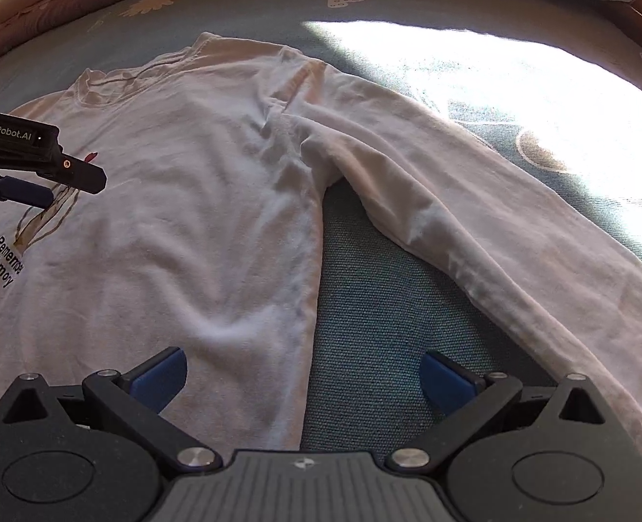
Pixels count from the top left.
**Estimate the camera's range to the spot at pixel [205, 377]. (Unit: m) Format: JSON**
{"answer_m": 0.154}

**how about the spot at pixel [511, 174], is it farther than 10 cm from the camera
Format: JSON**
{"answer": true}

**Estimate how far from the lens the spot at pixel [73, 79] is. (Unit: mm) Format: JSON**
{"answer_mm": 368}

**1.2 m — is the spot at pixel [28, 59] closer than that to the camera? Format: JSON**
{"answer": true}

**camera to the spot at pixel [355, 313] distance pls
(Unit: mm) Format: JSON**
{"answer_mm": 166}

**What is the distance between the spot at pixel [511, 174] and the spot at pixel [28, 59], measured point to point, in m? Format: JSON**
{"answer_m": 0.918}

